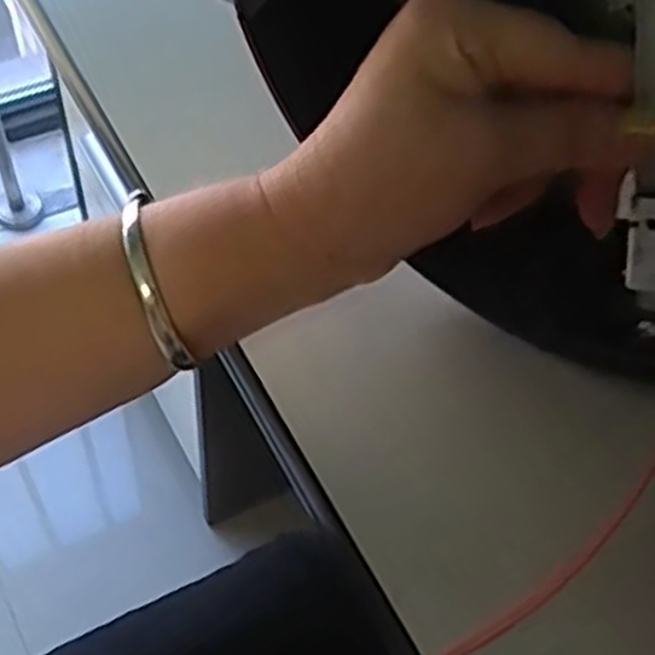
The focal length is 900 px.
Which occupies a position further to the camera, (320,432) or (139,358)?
(320,432)

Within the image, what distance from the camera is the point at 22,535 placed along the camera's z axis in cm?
194.2

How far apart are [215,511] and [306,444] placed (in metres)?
0.781

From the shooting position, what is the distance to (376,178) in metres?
0.270

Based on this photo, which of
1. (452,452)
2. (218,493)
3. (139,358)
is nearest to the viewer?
(139,358)

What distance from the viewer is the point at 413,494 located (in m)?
0.332

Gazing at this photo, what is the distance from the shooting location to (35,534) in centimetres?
195.6

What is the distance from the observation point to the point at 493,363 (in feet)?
1.162

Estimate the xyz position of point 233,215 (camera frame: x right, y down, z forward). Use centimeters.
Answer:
(-2.9, -3.3, 28.3)

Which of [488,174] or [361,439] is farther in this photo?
[361,439]

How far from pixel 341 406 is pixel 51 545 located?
71.14 inches

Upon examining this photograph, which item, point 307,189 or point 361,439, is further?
point 361,439

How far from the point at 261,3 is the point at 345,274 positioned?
0.103m

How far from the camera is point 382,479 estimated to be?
0.334 m

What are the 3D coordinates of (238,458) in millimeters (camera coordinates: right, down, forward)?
(-109, 161, 1083)

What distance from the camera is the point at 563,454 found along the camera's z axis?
13.31 inches

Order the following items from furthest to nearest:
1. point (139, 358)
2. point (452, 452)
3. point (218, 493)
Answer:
1. point (218, 493)
2. point (452, 452)
3. point (139, 358)

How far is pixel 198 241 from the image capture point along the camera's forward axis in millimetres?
284

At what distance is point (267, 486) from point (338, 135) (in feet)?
2.782

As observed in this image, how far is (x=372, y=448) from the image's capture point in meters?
0.339

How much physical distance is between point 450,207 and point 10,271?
13.8 cm

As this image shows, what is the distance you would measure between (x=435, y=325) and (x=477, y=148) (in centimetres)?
10.4

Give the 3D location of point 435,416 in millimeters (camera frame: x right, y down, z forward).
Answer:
(40, 35, 345)
